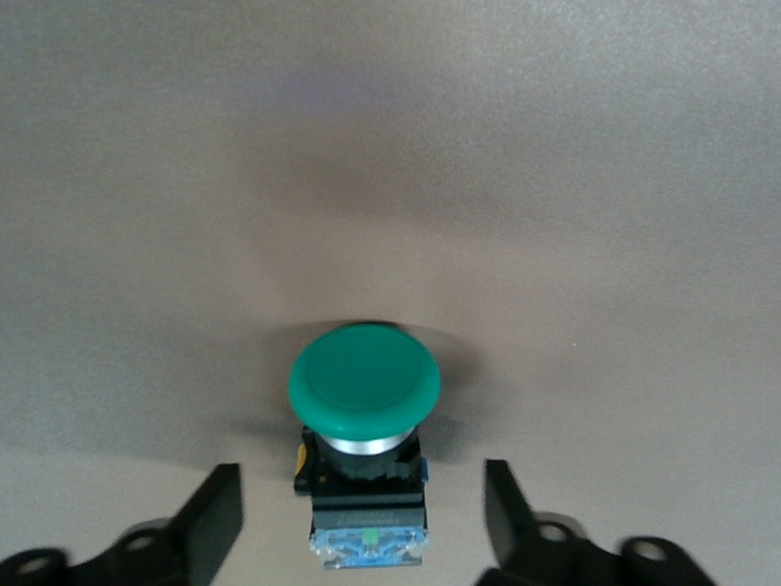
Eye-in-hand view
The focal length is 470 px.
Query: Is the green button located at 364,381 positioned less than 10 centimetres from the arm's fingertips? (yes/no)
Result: yes
